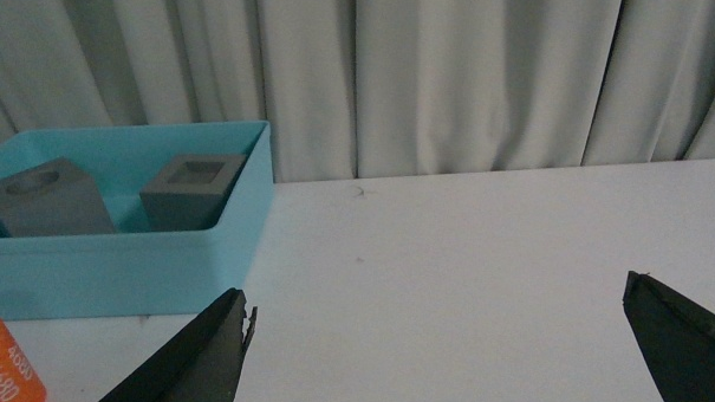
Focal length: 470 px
Q1. If the square-recess cube seen at <184, 198> were pushed straight toward the orange cylinder seen at <21, 390>, which way would it move from the camera's view, left or right?
A1. Left

Q2. If the picture were mirrored horizontally, on which side of the square-recess cube seen at <184, 198> would the orange cylinder seen at <21, 390> show up, left or right?
A2. Right

